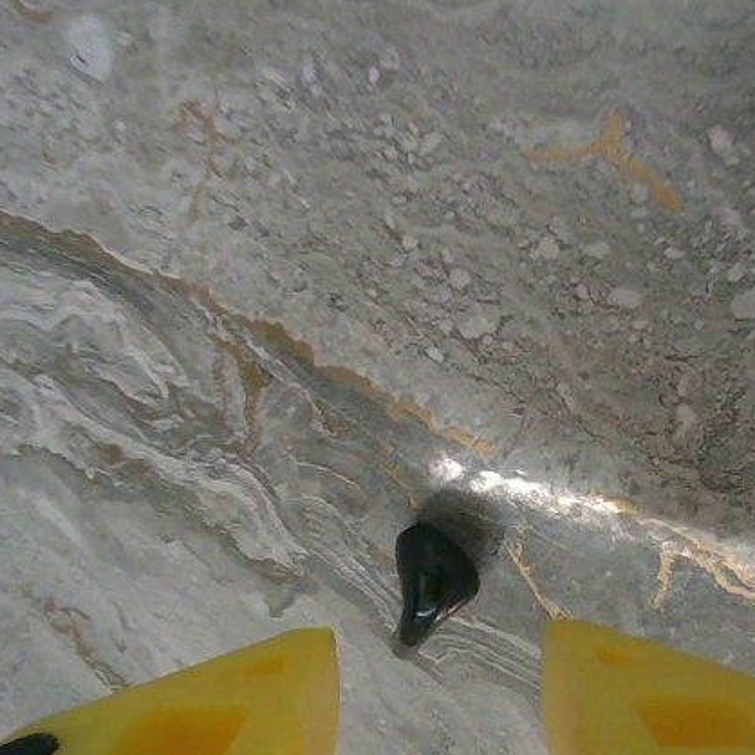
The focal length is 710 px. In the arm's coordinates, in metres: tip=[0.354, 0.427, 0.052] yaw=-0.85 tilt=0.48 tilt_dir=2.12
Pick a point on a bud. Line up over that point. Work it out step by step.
Bud: at (434, 584)
Spot straight below the gripper: (522, 540)
Error right in the image ≈ -0.012 m
Error up in the image ≈ -0.006 m
Image right, in the arm's axes = (cos(yaw), sin(yaw)) = (cos(-0.85), sin(-0.85)) = (0.660, -0.751)
Image up, in the arm's axes = (-sin(yaw), cos(yaw)) = (0.751, 0.660)
Move = error right × image right + error up × image up = -0.012 × (0.660, -0.751) + (-0.006) × (0.751, 0.660) = (-0.012, 0.005) m
Goal = tip + move = (0.354, 0.427) + (-0.012, 0.005) = (0.342, 0.432) m
Distance to move = √((-0.012)² + 0.005²) = 0.013 m
Lined up already (within 0.02 m)? 0.013 < 0.02, so yes
